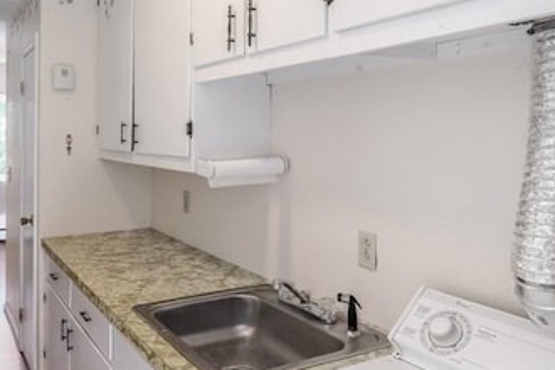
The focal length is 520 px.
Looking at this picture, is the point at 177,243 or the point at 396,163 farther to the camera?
the point at 177,243

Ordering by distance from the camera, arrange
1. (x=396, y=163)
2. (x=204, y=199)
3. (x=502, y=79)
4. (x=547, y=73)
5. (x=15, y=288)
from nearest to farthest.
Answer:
(x=547, y=73)
(x=502, y=79)
(x=396, y=163)
(x=204, y=199)
(x=15, y=288)

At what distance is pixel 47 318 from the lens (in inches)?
105

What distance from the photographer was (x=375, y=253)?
5.04ft

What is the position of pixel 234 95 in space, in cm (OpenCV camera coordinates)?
(-16, -32, 184)

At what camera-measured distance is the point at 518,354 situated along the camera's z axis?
3.67 feet

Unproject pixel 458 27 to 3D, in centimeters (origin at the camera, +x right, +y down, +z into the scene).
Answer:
(31, -27, 93)

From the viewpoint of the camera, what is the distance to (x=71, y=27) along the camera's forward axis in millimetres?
2665

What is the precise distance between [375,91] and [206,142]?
622 mm

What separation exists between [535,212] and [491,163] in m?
0.32

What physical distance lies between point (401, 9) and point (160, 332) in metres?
1.04

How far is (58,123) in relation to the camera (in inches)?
105

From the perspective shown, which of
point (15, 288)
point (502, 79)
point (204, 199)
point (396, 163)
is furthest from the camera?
point (15, 288)

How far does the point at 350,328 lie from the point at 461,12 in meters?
0.89

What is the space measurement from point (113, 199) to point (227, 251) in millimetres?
973

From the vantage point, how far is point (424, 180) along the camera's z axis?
1.38 meters

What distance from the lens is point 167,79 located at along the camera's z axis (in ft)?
6.42

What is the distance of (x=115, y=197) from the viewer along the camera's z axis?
2869 millimetres

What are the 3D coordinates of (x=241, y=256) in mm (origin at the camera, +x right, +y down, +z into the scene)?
(-156, 286, 2143)

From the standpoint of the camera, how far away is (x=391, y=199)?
4.85ft

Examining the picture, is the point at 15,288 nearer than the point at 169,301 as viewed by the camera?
No

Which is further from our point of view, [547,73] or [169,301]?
[169,301]

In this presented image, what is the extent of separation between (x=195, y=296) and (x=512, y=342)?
98 centimetres
